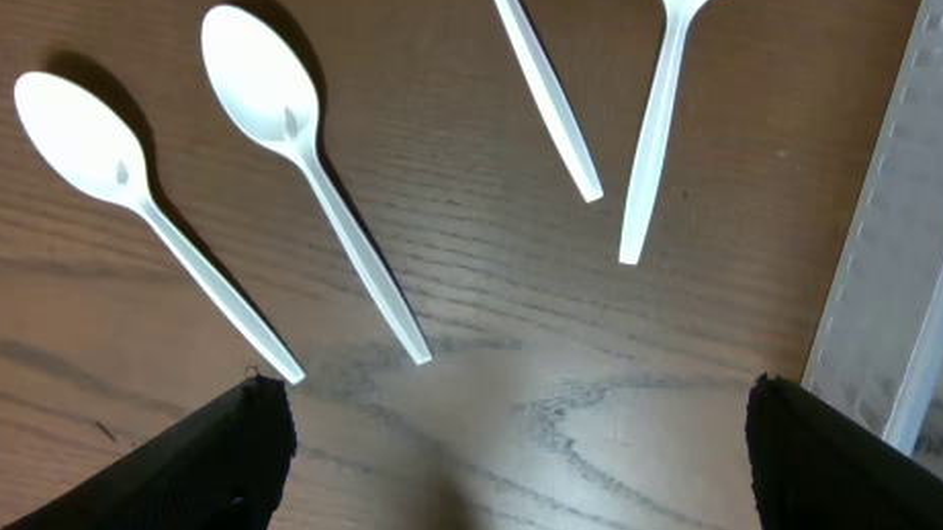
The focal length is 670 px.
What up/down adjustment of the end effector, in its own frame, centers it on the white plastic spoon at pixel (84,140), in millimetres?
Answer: down 33 millimetres
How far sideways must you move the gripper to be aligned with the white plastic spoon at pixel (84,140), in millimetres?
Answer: left 176 millimetres
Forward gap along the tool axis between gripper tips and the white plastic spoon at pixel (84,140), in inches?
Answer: 7.1 inches
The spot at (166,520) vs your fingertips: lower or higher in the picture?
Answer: lower
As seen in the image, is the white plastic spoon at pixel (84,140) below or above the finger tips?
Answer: above
